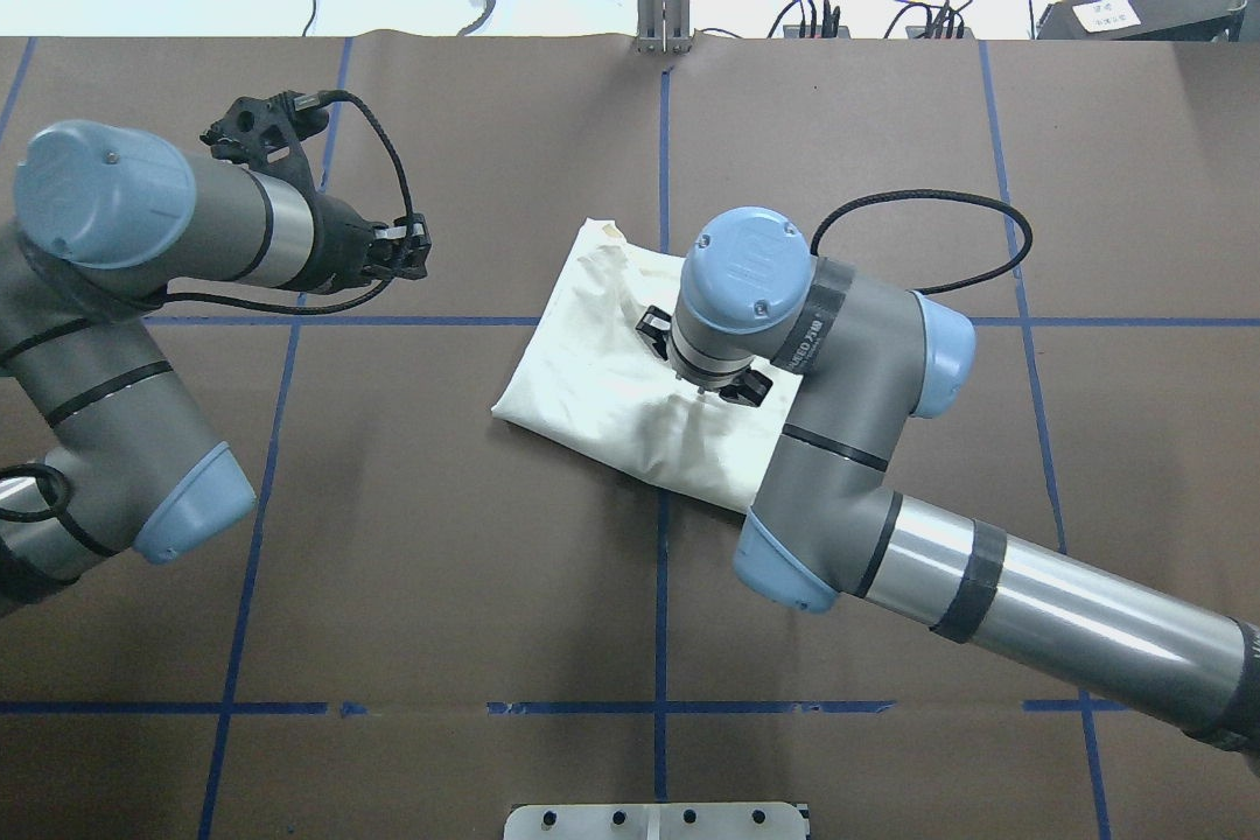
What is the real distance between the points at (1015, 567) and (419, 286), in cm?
68.8
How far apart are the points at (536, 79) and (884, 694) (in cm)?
82.0
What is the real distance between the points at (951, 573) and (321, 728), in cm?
58.2
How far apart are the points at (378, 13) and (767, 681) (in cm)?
107.8
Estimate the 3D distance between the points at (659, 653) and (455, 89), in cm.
72.4
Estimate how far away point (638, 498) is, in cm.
82.6
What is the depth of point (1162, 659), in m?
0.480
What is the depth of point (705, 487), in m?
0.810
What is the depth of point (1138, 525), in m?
0.822
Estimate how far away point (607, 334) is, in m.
0.868
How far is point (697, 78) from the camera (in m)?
1.022
